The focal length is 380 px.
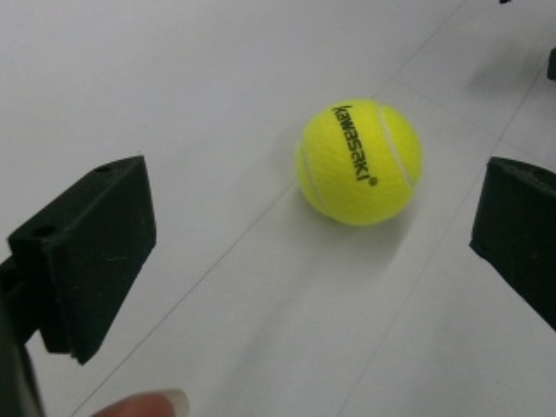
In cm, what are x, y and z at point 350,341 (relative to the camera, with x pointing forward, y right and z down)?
(18.7, 3.6, 6.6)

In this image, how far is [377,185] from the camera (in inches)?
6.88

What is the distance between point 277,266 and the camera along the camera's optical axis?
20.5cm

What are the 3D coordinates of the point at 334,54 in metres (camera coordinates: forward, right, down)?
(0.303, 0.046, -0.124)

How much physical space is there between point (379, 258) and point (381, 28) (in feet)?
0.73

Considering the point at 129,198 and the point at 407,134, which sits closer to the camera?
the point at 129,198

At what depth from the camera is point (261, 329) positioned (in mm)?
187

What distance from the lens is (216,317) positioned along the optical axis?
188 mm

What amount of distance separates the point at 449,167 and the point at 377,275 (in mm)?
99

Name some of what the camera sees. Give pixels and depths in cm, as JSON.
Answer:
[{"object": "ball", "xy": [358, 162], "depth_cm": 17.3}]

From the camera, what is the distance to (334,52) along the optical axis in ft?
1.00

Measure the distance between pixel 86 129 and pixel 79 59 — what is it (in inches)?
2.72

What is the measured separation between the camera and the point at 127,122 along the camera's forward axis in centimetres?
24.9

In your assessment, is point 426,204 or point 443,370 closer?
point 443,370

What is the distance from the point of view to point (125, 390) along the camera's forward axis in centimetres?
16.8

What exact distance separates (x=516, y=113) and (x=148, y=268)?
28.7 centimetres

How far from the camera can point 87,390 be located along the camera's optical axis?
0.548 ft

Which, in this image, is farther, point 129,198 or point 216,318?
point 216,318
